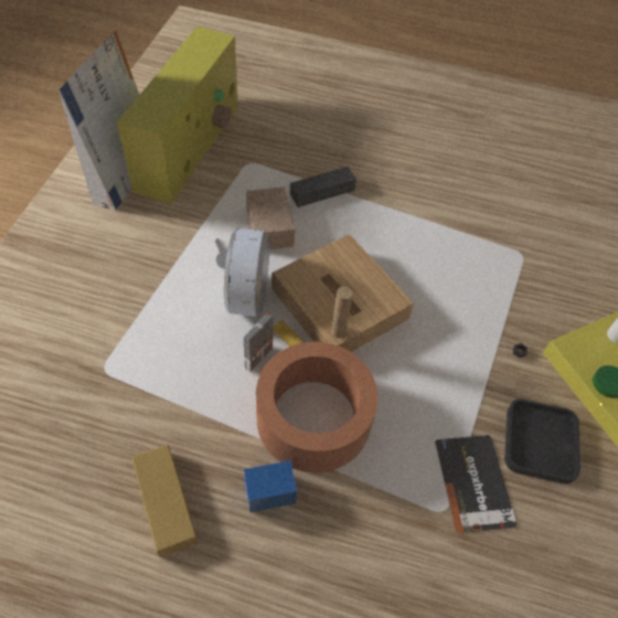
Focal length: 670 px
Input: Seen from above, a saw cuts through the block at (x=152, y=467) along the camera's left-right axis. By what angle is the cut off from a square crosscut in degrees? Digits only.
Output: 26
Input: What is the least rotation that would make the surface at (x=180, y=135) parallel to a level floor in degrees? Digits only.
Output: 90
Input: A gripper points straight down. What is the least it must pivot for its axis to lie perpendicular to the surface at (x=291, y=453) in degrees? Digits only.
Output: 90
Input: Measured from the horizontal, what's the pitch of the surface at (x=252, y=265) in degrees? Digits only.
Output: 29
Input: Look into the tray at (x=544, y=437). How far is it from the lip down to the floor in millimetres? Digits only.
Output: 8
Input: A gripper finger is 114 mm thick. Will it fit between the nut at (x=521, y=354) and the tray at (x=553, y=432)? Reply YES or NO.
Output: NO
